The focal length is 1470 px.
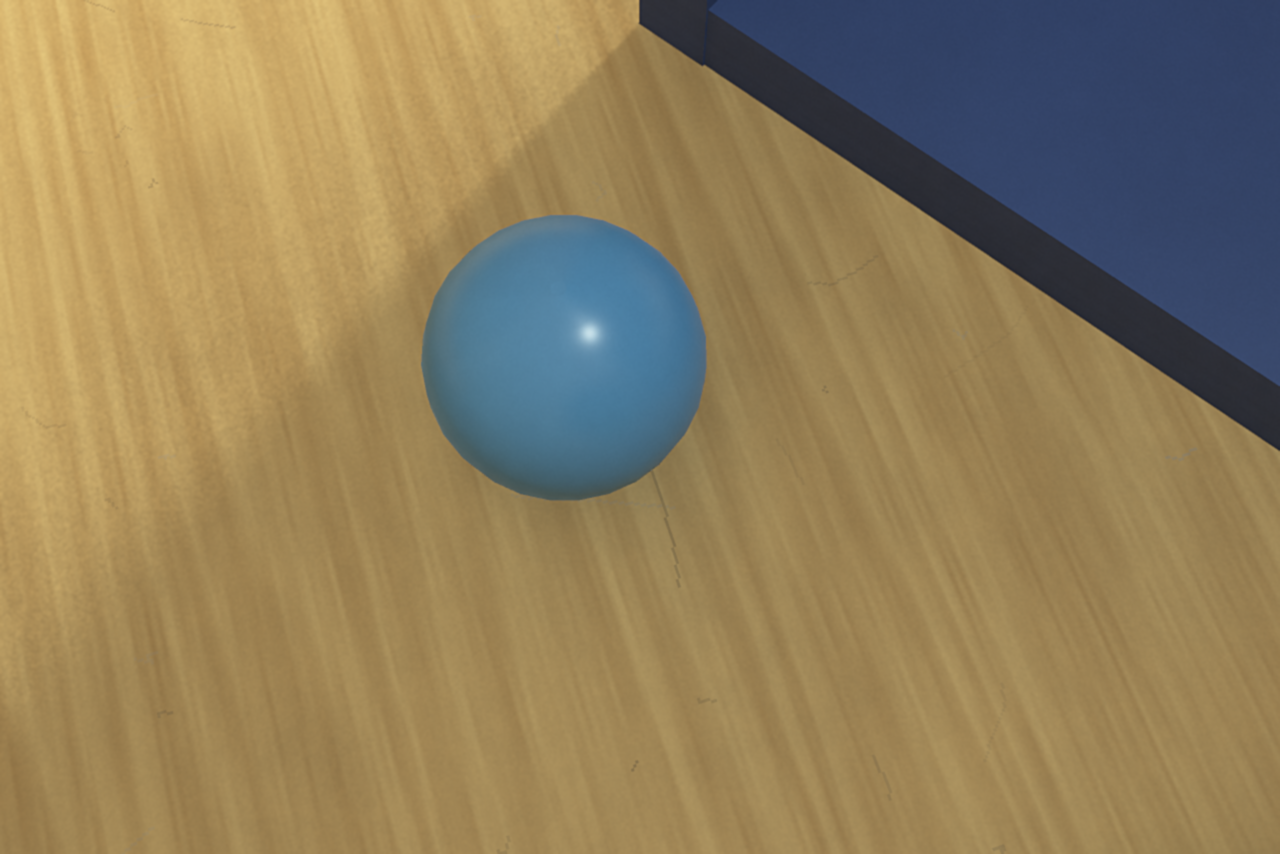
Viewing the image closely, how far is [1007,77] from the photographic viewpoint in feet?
0.825

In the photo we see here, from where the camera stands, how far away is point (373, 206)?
258mm

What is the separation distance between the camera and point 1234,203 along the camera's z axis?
0.792 ft

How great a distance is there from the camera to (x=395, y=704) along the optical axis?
0.222 metres

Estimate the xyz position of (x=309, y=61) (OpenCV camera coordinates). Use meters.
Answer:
(-0.061, -0.067, 0.271)

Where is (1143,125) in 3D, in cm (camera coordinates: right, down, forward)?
(8.5, -5.1, 24.8)

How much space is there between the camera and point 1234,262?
0.777 feet

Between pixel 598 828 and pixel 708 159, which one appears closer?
pixel 598 828

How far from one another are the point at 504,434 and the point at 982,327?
0.295 ft

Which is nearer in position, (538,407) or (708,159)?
(538,407)

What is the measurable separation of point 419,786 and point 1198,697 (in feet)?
0.387

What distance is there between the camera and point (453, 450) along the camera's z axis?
23.9 centimetres

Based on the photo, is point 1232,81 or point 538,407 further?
point 1232,81

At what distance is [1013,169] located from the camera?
0.244 m

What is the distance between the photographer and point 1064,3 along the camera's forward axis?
0.258 metres

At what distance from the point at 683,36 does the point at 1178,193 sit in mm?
91

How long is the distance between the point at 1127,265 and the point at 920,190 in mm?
38

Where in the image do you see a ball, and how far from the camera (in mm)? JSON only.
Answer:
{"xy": [564, 357], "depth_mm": 201}
